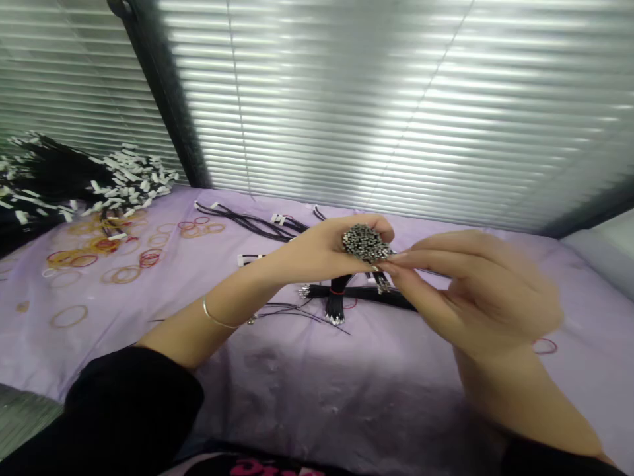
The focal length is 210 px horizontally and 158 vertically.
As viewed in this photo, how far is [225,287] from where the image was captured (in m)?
0.18

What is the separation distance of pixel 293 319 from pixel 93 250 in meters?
0.44

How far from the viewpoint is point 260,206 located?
562 millimetres

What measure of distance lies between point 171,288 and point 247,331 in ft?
0.55

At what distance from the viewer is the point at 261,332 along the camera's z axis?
0.31m

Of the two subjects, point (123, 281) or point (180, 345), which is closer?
point (180, 345)

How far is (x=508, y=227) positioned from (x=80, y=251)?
1.08 m

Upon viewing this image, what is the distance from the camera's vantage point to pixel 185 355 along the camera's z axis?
0.19 metres

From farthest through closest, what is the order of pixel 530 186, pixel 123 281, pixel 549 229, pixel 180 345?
pixel 549 229 > pixel 530 186 > pixel 123 281 > pixel 180 345

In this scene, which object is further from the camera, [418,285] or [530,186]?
[530,186]

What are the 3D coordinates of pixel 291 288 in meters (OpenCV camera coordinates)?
(-0.048, 0.122, 0.375)

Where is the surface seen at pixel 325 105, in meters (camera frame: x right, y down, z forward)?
(0.016, -0.375, 0.446)

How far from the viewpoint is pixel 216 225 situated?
48.8 cm

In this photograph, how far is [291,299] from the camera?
35.5 centimetres

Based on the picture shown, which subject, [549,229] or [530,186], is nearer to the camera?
[530,186]

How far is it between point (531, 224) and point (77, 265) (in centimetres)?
112.4

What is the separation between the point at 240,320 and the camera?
0.644ft

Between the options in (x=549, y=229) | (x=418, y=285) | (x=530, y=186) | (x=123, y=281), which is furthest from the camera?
(x=549, y=229)

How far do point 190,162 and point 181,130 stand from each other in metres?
0.10

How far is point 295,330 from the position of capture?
317mm

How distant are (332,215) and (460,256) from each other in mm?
483

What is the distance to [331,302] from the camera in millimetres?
352

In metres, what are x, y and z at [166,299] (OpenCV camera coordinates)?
(-0.251, 0.136, 0.321)
